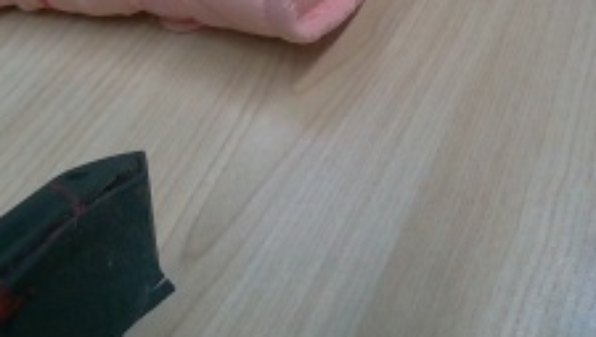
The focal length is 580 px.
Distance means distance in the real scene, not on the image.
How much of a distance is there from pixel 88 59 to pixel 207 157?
65 millimetres

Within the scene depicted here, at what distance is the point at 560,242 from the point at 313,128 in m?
0.074

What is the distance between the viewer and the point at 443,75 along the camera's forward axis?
17.0 cm

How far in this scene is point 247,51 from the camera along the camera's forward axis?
0.628 ft

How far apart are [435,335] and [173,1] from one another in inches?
5.00

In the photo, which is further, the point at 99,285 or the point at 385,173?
the point at 385,173

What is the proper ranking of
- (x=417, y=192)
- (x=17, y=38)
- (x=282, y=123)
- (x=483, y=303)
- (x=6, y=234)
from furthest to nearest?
1. (x=17, y=38)
2. (x=282, y=123)
3. (x=417, y=192)
4. (x=483, y=303)
5. (x=6, y=234)

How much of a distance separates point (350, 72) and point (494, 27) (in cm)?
4.9

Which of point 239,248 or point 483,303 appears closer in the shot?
point 483,303

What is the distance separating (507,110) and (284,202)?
0.223 feet

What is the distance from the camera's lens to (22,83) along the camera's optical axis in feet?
0.659

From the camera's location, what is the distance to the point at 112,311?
0.272 ft

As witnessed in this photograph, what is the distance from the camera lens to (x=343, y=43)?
186mm

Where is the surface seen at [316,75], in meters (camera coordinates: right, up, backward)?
(0.006, 0.029, -0.179)

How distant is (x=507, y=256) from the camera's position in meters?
0.133

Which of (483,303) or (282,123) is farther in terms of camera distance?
(282,123)

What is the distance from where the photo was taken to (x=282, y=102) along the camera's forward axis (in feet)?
0.575

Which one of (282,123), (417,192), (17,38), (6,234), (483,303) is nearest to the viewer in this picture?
(6,234)

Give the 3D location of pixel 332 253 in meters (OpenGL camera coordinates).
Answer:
(0.009, -0.021, -0.142)

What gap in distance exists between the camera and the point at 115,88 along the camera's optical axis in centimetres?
19.2

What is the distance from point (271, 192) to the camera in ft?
0.513

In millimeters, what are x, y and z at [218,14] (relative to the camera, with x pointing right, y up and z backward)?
(-23, 46, -176)

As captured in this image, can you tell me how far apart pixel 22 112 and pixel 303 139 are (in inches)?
3.62
